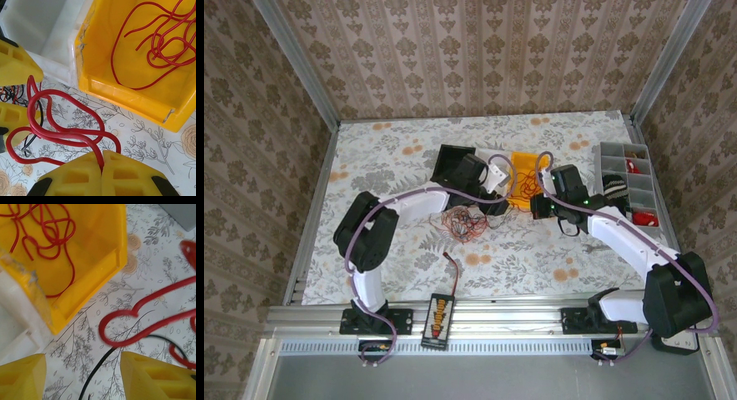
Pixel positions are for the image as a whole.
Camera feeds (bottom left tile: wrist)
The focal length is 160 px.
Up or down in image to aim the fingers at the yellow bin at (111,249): up
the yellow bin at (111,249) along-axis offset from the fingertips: 0.116 meters
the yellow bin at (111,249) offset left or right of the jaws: right 0.033 meters
